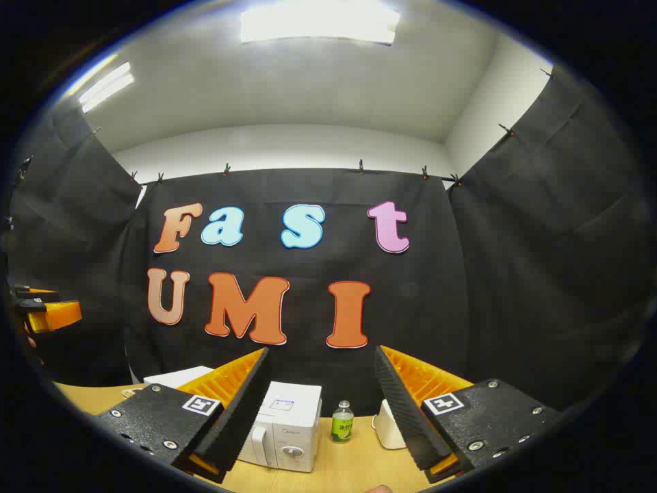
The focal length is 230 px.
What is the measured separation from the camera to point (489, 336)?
0.622m

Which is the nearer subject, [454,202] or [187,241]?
[187,241]

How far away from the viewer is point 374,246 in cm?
89.0

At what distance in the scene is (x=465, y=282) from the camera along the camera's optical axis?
81.2 centimetres

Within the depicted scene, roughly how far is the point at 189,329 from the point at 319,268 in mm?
640

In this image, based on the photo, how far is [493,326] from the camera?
628mm

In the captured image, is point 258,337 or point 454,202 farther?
point 454,202

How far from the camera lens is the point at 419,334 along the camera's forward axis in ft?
2.436

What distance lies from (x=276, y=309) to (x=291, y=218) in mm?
440

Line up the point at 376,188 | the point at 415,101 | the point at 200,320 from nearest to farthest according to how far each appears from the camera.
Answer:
the point at 200,320
the point at 376,188
the point at 415,101

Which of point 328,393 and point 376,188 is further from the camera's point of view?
point 376,188

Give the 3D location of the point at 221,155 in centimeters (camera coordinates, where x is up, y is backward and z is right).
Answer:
(97.0, -169.9, -99.2)

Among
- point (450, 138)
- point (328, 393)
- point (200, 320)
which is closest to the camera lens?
point (328, 393)

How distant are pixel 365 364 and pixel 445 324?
37.5 cm

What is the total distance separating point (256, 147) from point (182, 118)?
1.122m

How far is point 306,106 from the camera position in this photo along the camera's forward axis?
1.707 metres

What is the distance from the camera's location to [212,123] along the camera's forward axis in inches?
70.46

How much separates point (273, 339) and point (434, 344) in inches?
25.10

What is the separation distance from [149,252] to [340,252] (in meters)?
0.972

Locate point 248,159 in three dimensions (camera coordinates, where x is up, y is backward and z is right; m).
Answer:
(0.869, -1.692, -0.695)

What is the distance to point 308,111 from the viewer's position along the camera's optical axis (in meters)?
1.780

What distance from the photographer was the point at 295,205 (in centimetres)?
96.7

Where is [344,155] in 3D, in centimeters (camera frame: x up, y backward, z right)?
(90.3, -174.9, 14.3)
